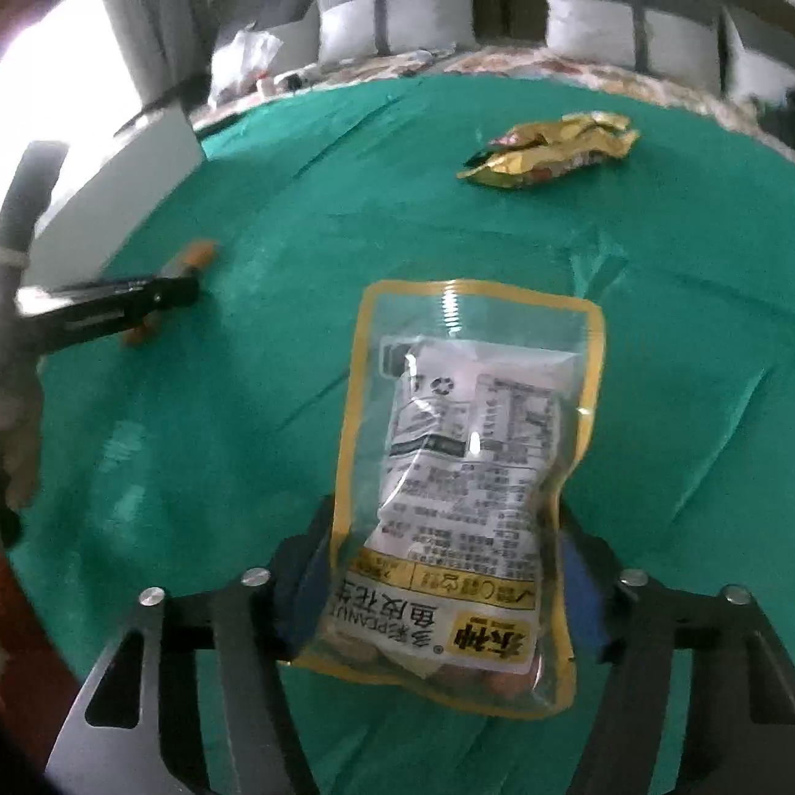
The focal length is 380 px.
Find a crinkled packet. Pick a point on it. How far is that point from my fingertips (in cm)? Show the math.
Where the fingertips would meet: at (443, 506), depth ≈ 12.9 cm
Crinkled packet: at (474, 382), depth ≈ 11.4 cm
Ahead = object depth − fingertip depth = 11.4 − 12.9 = -1.5 cm
Right of the fingertips ≈ 0.9 cm
Down from the fingertips ≈ -4.3 cm
Distance = √(ahead² + right² + down²) = √((-1.5)² + 0.9² + (-4.3)²) = 4.6 cm
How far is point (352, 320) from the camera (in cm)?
16.9
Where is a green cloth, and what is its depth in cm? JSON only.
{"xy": [675, 230], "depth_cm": 18.1}
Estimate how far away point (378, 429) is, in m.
0.114
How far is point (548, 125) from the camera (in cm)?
21.5
